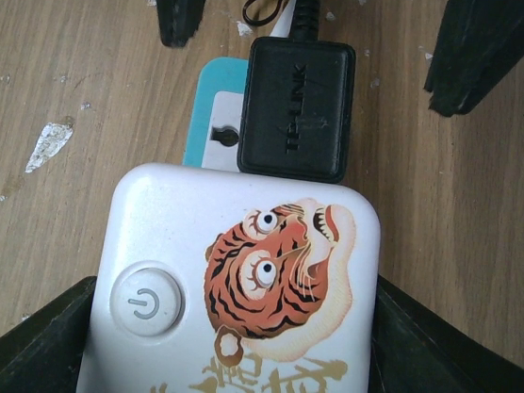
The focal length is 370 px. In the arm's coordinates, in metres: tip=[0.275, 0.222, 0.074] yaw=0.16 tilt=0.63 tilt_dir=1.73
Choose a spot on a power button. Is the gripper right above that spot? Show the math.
Power button: pixel (145, 301)
Where the gripper would land: (227, 295)
Error right in the picture ≈ -0.016 m
Error up in the picture ≈ 0.004 m
Picture right, in the arm's axes = (cos(yaw), sin(yaw)) = (cos(0.16), sin(0.16)) = (0.987, 0.159)
Picture up, in the arm's axes = (-sin(yaw), cos(yaw)) = (-0.159, 0.987)
Move = error right * picture right + error up * picture up = -0.016 * (0.987, 0.159) + 0.004 * (-0.159, 0.987) = (-0.016, 0.001) m
Goal = tip + move = (0.275, 0.222) + (-0.016, 0.001) = (0.259, 0.223) m
Distance to move = sqrt((-0.016)^2 + 0.001^2) = 0.016 m
Lined up (within 0.02 m)? 0.016 < 0.02, so yes
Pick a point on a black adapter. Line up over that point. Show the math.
Black adapter: pixel (294, 134)
Where the gripper would land: (227, 295)
Error right in the picture ≈ 0.016 m
Error up in the picture ≈ 0.039 m
Picture right, in the arm's axes = (cos(yaw), sin(yaw)) = (cos(0.16), sin(0.16)) = (0.987, 0.159)
Picture up, in the arm's axes = (-sin(yaw), cos(yaw)) = (-0.159, 0.987)
Move = error right * picture right + error up * picture up = 0.016 * (0.987, 0.159) + 0.039 * (-0.159, 0.987) = (0.010, 0.041) m
Goal = tip + move = (0.275, 0.222) + (0.010, 0.041) = (0.285, 0.263) m
Distance to move = sqrt(0.010^2 + 0.041^2) = 0.042 m
Already lined up (within 0.02 m)? 0.042 >= 0.02, so no
